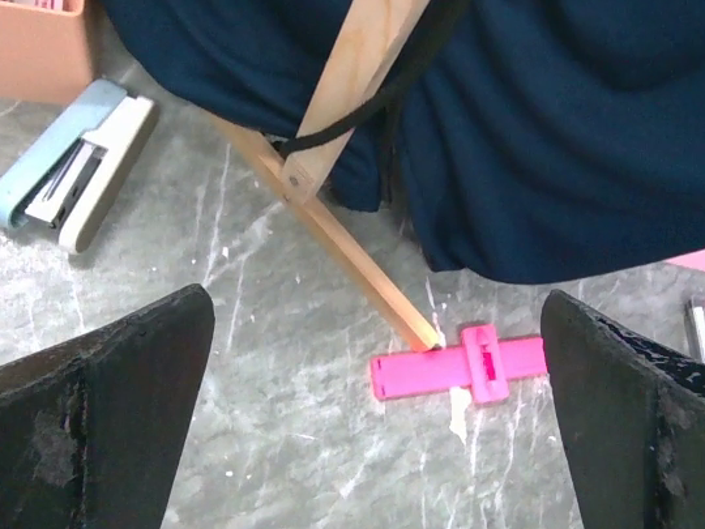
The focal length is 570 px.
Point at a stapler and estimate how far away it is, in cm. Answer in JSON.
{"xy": [55, 191], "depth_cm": 31.0}
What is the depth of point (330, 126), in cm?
27.5
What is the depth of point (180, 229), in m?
0.35
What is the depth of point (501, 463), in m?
0.38
